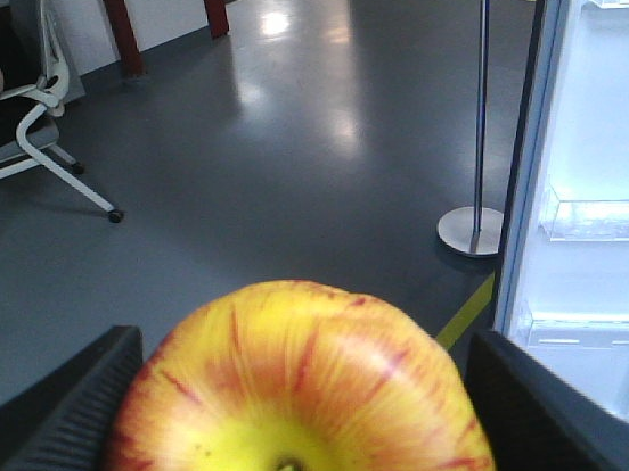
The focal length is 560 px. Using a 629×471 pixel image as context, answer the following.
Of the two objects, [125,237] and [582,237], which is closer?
[582,237]

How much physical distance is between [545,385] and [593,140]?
899mm

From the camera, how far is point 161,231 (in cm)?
221.9

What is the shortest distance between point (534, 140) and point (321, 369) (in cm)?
88.7

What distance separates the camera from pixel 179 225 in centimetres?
223.6

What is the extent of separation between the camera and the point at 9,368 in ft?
5.666

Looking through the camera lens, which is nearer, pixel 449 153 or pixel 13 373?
pixel 13 373

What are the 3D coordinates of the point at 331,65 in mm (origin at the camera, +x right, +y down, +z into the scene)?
(100, -1035, 3406)

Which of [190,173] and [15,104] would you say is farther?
[190,173]

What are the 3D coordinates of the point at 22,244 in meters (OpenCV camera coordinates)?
(-1.156, 0.034, 2.231)

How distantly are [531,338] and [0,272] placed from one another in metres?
1.868

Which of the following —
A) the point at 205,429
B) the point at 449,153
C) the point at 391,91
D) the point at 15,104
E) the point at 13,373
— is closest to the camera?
the point at 205,429

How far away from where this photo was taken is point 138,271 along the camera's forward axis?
6.683ft

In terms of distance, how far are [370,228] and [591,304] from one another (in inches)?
42.46

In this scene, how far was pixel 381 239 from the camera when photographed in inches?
80.81

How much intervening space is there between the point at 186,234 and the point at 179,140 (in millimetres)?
802

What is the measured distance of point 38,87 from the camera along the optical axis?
6.363 ft

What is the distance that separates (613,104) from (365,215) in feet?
4.473

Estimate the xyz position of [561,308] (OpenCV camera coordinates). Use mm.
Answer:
(478, 143, 1105)

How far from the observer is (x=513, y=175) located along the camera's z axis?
97.1 centimetres

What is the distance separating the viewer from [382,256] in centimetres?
197.9

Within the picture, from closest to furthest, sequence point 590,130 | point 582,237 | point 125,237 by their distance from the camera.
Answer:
point 590,130 → point 582,237 → point 125,237

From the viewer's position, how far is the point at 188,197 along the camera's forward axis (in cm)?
239.3
